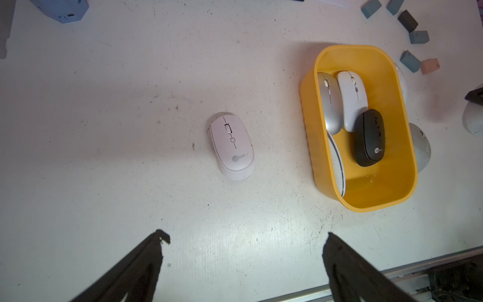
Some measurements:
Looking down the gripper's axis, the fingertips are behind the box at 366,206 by 0.127 m.
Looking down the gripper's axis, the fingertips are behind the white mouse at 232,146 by 0.166 m.
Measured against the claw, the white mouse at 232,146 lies left.
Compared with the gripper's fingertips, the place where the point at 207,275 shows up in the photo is lower.
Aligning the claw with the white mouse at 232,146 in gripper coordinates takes 0.014 m left and 0.024 m down.
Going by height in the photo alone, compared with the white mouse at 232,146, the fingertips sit lower.
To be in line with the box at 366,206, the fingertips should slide 0.188 m right.
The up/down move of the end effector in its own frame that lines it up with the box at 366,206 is 0.099 m down.
